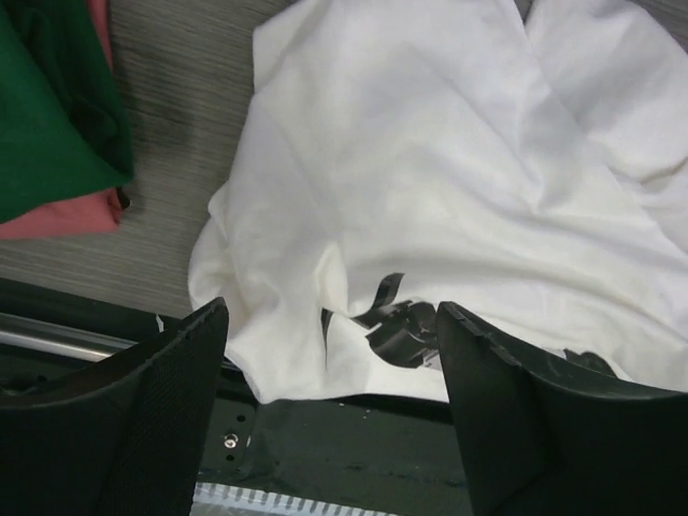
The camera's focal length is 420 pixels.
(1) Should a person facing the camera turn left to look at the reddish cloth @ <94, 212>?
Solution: no
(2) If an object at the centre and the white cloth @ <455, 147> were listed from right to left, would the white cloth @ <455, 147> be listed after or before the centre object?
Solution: before
